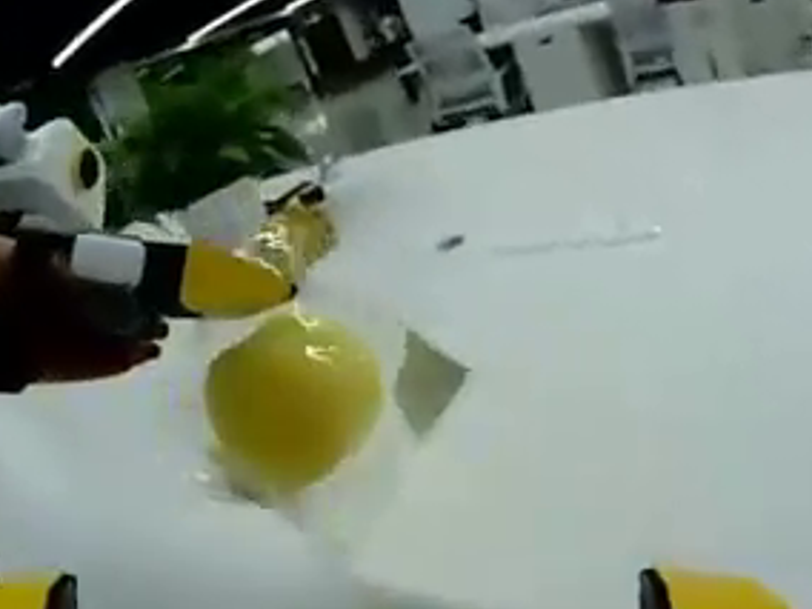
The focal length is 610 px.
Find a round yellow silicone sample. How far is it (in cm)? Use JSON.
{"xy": [293, 398], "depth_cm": 26.2}
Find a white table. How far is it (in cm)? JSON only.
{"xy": [810, 355], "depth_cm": 30.7}
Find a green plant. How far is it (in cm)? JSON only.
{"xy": [204, 112], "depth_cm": 89.5}
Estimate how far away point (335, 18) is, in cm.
555.8
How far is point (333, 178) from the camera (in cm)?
133.0
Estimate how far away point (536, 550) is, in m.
0.29
